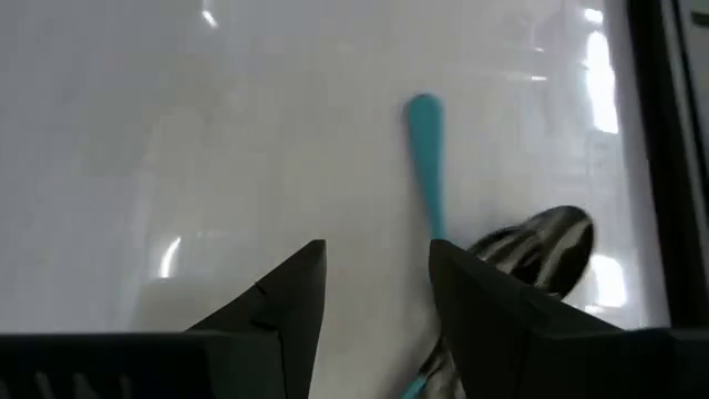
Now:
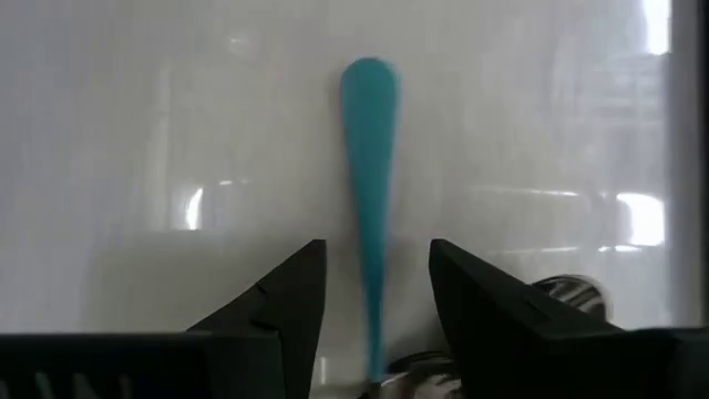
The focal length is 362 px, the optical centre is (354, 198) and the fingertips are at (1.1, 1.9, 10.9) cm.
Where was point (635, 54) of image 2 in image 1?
[586, 129]
